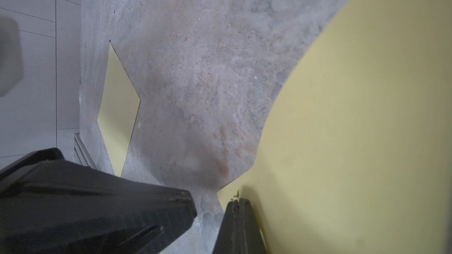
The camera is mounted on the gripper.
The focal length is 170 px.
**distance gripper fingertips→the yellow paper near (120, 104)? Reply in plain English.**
Straight-line range from the fingertips to the yellow paper near (120, 104): 23.2 centimetres.

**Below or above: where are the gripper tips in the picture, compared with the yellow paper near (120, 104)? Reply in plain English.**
The gripper tips appear below the yellow paper near (120, 104) in the picture.

